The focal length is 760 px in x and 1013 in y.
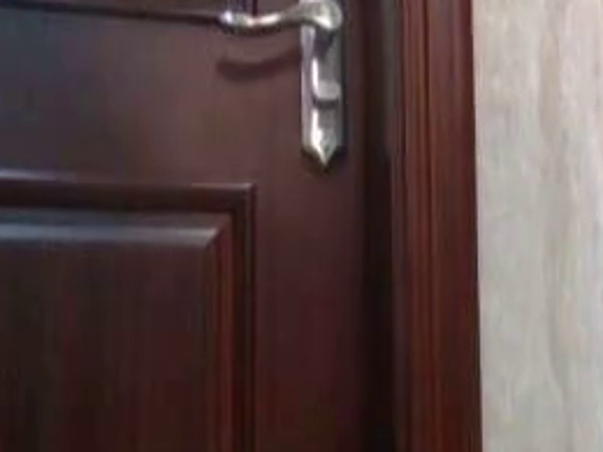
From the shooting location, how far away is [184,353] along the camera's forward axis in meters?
0.710

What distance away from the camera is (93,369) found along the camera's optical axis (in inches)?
27.42

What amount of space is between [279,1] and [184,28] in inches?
3.82

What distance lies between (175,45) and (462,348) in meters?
0.355

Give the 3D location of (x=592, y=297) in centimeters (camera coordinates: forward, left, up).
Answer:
(67.0, -27.5, -5.0)

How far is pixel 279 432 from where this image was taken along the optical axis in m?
0.710

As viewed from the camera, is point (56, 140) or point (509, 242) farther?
point (56, 140)

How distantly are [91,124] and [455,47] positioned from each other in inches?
13.43

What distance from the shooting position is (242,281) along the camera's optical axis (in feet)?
2.384

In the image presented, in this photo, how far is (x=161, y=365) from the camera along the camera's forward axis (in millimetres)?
705

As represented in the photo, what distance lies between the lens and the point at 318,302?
73.3cm

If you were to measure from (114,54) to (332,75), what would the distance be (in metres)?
0.208

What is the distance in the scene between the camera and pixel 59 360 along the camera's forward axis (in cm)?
69.4

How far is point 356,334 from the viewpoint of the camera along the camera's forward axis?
0.731m

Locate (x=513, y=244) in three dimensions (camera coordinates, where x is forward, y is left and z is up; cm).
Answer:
(66.6, -19.7, -1.2)

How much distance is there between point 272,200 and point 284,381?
0.436ft

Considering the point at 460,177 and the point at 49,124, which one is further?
the point at 49,124

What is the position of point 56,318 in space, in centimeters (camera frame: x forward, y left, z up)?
(69.9, 21.6, -6.4)

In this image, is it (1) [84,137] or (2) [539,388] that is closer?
(2) [539,388]

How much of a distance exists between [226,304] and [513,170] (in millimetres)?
287

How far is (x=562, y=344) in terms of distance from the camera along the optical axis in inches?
25.90
